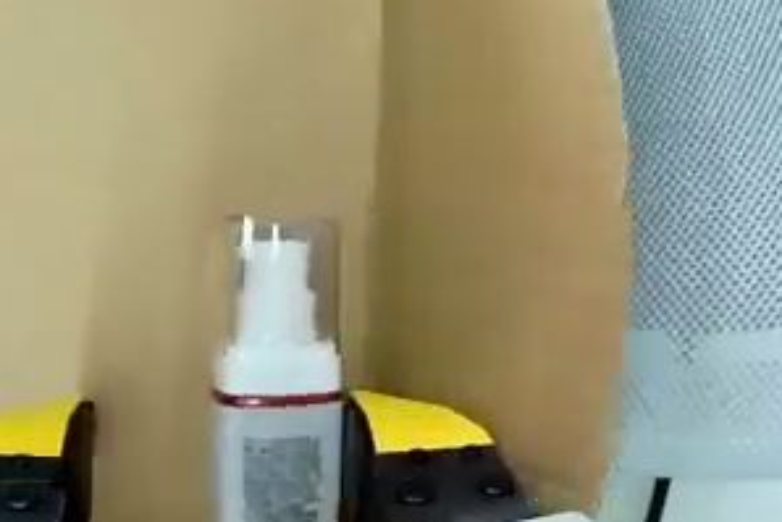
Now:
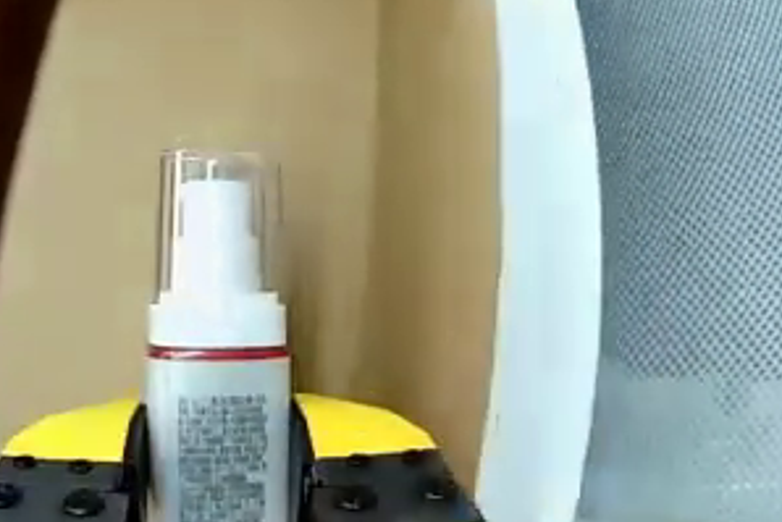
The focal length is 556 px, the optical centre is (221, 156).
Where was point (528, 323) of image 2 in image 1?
hidden
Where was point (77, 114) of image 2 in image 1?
[20, 27]
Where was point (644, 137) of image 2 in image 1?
[649, 97]
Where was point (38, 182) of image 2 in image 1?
out of view
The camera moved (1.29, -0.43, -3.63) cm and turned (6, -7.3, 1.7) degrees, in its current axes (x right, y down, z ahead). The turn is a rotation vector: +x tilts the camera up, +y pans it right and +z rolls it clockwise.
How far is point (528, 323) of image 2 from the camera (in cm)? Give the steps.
Match in image 1: hidden, so can't triangulate
Depth ≈ 18.1 cm
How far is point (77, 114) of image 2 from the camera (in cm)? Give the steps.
Match in image 1: (20, 27)
Lens distortion: too large to triangulate
Depth ≈ 19.3 cm
